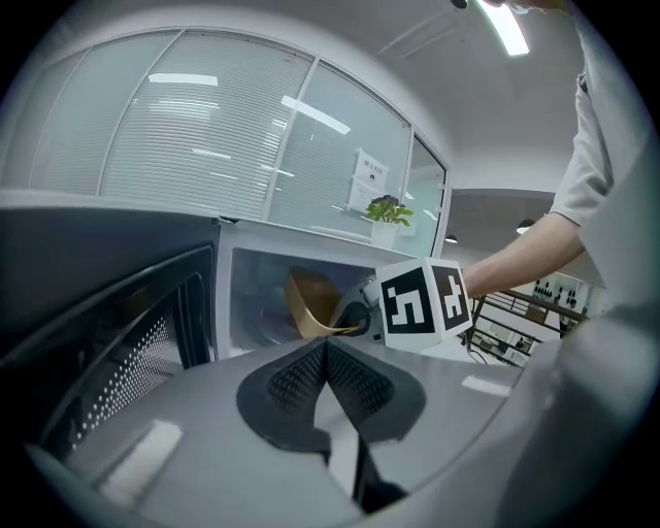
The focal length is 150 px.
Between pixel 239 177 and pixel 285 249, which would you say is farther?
pixel 239 177

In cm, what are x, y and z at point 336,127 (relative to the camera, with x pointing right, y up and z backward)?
(6.2, 95.6, -90.1)

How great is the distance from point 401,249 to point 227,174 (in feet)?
5.517

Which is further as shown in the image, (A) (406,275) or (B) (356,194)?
(B) (356,194)

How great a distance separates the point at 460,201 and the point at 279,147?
2893 millimetres

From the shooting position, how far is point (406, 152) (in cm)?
126.2

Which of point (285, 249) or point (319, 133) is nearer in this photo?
point (285, 249)

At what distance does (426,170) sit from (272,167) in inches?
69.51

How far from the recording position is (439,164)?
165.9 centimetres

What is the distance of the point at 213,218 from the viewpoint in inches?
4.33

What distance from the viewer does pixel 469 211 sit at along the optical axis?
2.018 metres

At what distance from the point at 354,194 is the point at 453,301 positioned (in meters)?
1.118

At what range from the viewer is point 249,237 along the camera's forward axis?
153mm

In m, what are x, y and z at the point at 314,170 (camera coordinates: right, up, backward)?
(-0.089, 0.584, -0.911)

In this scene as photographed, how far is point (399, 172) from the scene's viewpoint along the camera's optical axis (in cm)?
126.1

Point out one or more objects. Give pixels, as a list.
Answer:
- open door (103, 340)
- container (311, 305)

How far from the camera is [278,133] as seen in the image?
0.752 metres

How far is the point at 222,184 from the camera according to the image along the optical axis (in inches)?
27.14
